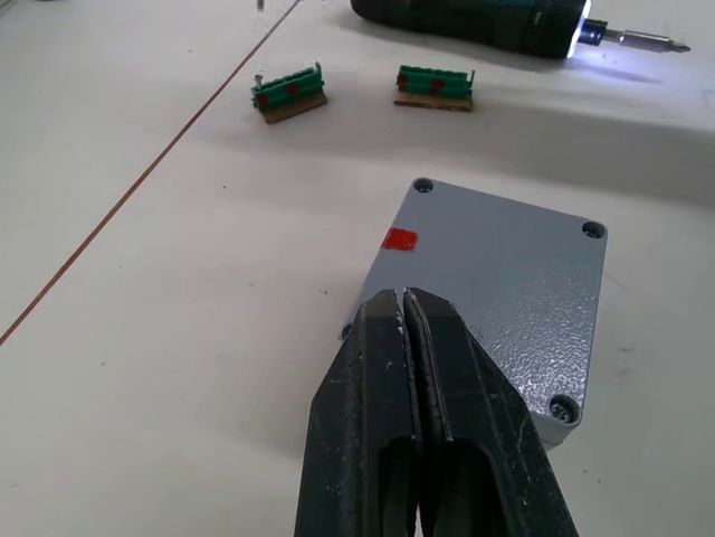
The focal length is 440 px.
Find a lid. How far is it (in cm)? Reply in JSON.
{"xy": [503, 281], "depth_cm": 14.2}
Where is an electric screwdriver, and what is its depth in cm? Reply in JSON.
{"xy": [469, 20], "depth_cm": 30.3}
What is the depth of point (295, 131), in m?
0.271
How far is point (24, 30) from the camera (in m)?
0.359
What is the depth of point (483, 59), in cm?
30.9
